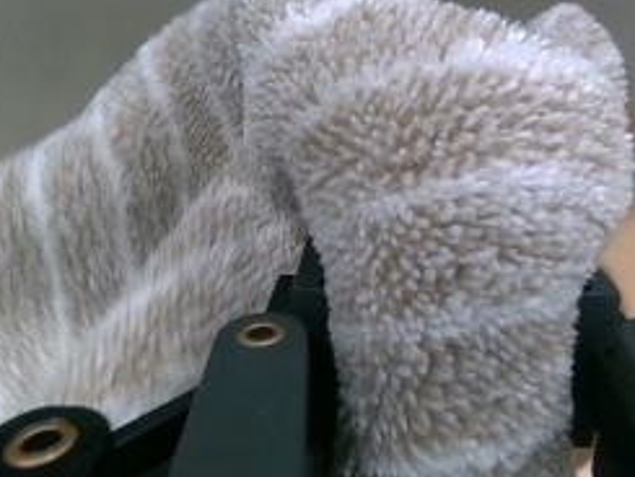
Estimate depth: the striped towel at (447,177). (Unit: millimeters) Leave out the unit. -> 71
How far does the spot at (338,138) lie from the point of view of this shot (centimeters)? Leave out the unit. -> 7.9
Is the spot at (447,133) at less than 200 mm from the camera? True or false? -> True
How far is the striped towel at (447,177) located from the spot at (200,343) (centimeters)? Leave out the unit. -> 5.6
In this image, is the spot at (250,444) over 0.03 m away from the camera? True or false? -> True
